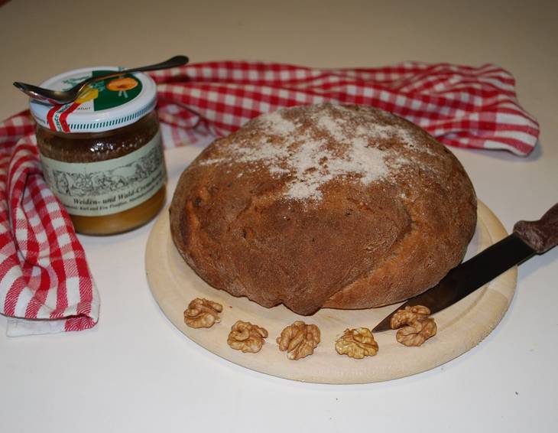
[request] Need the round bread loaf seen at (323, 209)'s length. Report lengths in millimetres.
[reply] It comes to about 203 millimetres.
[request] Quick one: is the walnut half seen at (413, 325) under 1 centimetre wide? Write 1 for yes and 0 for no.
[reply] 0
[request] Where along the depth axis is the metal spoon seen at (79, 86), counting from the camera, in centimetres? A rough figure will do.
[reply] It's 61 centimetres away.
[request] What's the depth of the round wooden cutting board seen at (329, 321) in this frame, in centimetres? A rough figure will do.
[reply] Somewhere near 57 centimetres.
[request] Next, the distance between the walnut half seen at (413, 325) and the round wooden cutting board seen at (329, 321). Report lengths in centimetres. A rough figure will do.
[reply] Just about 6 centimetres.
